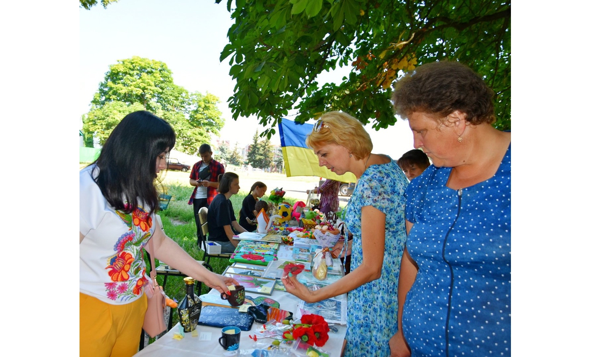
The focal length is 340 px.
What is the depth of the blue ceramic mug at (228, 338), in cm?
144.4
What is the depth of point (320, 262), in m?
2.564
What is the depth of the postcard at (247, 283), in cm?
226.6
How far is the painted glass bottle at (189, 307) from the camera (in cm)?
155.2
